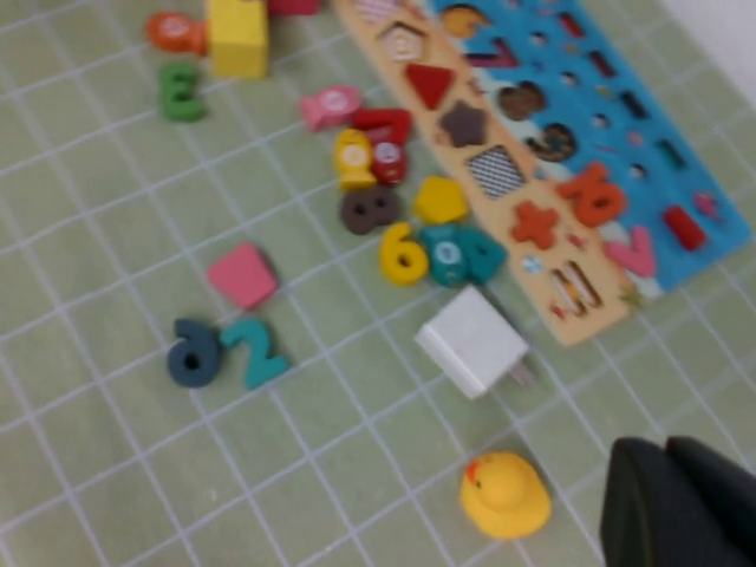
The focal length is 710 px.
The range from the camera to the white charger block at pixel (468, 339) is 41.6 cm.
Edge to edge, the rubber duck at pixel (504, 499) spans 4.7 cm.
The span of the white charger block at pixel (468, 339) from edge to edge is 5.2 cm.
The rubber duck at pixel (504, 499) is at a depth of 38.3 cm.
